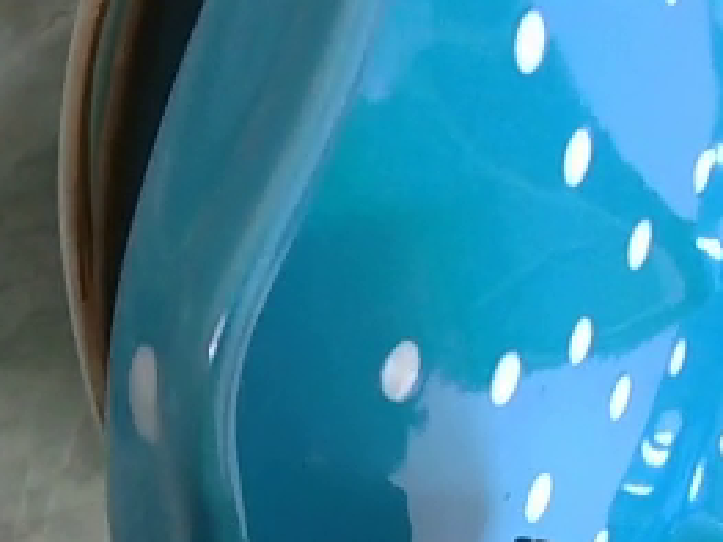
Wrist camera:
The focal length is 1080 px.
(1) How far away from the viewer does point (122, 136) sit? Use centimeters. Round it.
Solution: 13 centimeters
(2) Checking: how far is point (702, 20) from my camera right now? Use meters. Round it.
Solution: 0.21 meters
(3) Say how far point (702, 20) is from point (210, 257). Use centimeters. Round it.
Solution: 14 centimeters
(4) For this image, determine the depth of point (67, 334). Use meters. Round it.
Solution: 0.19 meters
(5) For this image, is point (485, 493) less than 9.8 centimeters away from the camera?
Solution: no
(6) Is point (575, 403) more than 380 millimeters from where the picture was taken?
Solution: no
